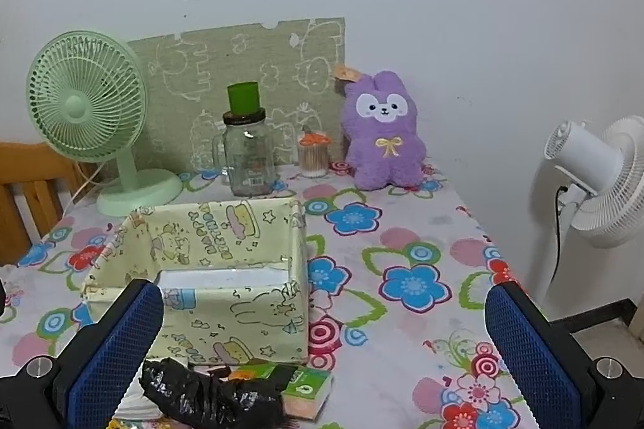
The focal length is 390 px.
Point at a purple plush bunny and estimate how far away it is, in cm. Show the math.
Pixel: (385, 135)
Endpoints: (343, 135), (417, 128)
Span in pixels = sqrt((417 - 343)**2 + (135 - 128)**2) = 74 px
Actual span ~ 13.2 cm
Distance from the camera = focal length * actual span / span in pixels = 390 * 13.2 / 74 = 69.6 cm
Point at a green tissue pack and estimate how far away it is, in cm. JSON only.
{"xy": [304, 388], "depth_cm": 26.2}
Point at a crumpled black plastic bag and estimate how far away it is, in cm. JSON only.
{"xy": [213, 400], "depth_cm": 23.4}
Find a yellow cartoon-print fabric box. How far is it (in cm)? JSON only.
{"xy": [225, 328], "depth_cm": 30.3}
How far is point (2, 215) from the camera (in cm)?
77.6
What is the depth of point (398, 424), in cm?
26.0
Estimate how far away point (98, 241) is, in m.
0.540
